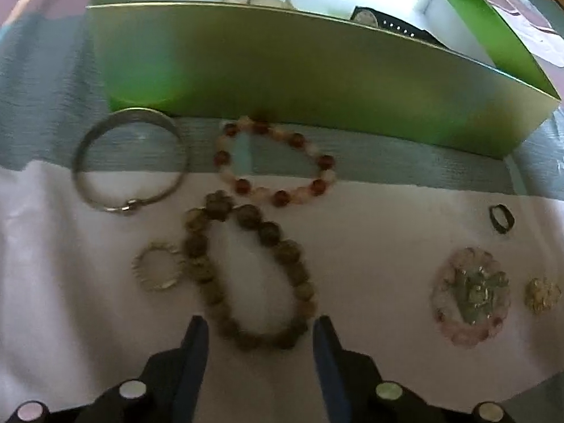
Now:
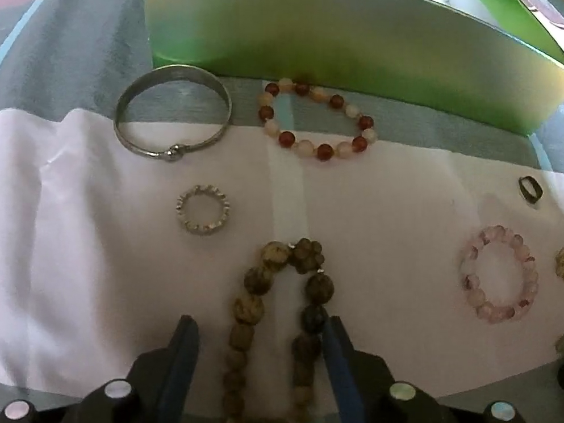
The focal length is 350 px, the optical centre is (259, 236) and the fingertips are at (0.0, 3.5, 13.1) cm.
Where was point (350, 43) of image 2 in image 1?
[310, 80]
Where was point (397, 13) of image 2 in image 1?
[364, 49]
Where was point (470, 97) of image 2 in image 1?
[441, 126]
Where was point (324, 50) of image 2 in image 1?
[286, 87]
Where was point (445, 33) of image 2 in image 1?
[415, 66]
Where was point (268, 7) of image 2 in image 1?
[222, 48]
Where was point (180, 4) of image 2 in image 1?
[132, 47]
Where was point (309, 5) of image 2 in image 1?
[264, 44]
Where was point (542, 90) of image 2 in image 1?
[518, 115]
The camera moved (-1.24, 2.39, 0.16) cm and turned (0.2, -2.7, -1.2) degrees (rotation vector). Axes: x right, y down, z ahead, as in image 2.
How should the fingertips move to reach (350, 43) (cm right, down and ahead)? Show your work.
Match in image 1: (310, 80)
Lens distortion: too large to triangulate
Depth ≈ 15.7 cm
Right of the camera ≈ 4.7 cm
Down from the camera ≈ -10.0 cm
Offset = (right, down, depth) - fingertips = (4.7, -10.0, 15.7) - (0.0, 3.5, 13.1) = (4.7, -13.5, 2.6) cm
Between the fingers? no
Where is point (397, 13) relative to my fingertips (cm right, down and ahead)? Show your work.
Match in image 1: (364, 49)
Lens distortion: too large to triangulate
Depth ≈ 13.6 cm
Right of the camera ≈ 6.8 cm
Down from the camera ≈ -10.9 cm
Offset = (right, down, depth) - fingertips = (6.8, -10.9, 13.6) - (0.0, 3.5, 13.1) = (6.8, -14.4, 0.5) cm
Between the fingers? no
